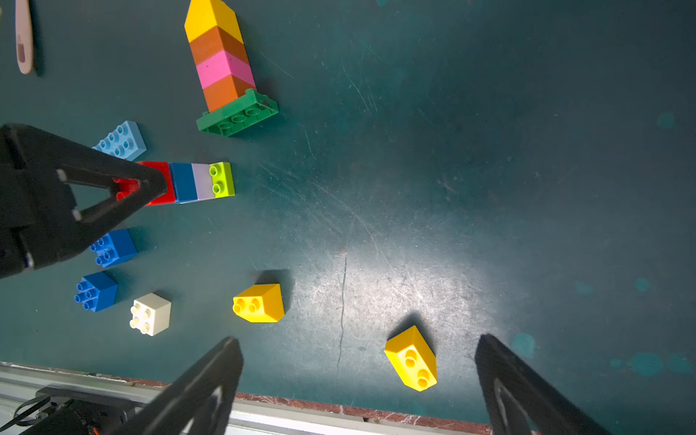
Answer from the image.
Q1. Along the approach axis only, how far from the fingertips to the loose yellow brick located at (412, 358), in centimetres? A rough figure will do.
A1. 6cm

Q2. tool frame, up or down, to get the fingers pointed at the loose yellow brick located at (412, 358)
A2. down

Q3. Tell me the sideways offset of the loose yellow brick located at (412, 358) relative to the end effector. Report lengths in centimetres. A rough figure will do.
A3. right by 4cm

